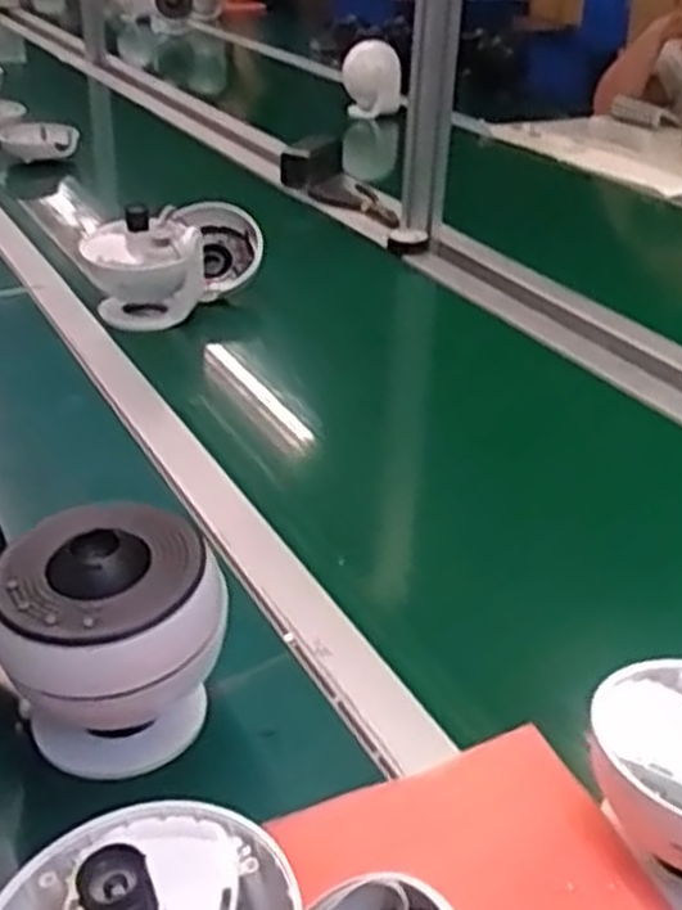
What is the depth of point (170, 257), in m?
1.03
